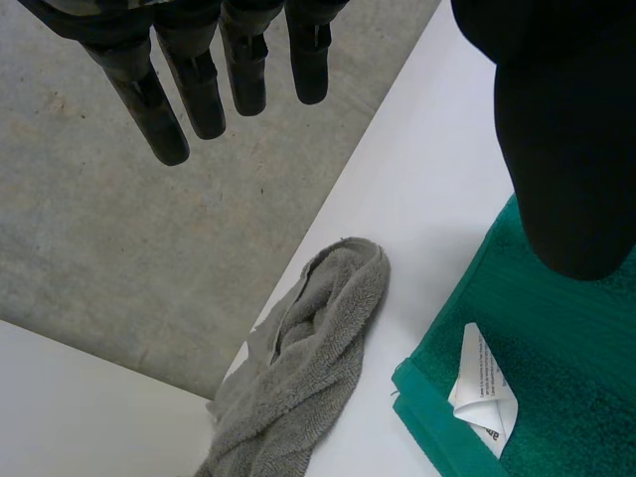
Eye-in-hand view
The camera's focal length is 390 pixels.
(1) If I'm looking through this camera, how far away is the spot at pixel <277, 441>?
Solution: Approx. 30.9 cm.
(2) Estimate depth: the spot at pixel <499, 177>.
Solution: Approx. 27.5 cm.
(3) Tell me if the spot at pixel <10, 222> is farther away than the spot at pixel <591, 336>.
Solution: Yes.
(4) The spot at pixel <99, 241> — depth?
Solution: Approx. 59.3 cm.
(5) The spot at pixel <591, 336> from the spot at pixel <10, 222>, distance?
Solution: Approx. 69.0 cm.
(6) What's the camera's distance to the spot at pixel <430, 116>?
Solution: Approx. 43.3 cm.
